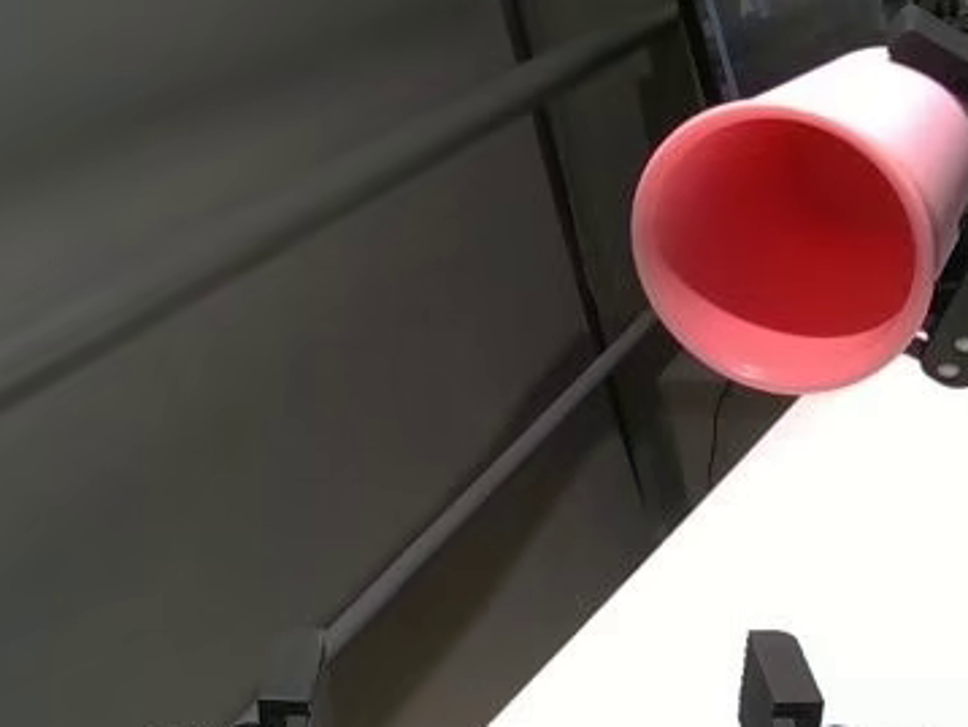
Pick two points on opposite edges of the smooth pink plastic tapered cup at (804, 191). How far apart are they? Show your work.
Physical size ~ 6.6 cm
Edges: (765, 92), (875, 371)
Size in pixels = sqrt((875 - 765)**2 + (371 - 92)**2) = 300 px
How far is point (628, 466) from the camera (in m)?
1.743
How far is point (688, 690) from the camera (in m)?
0.560
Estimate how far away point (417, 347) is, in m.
1.283
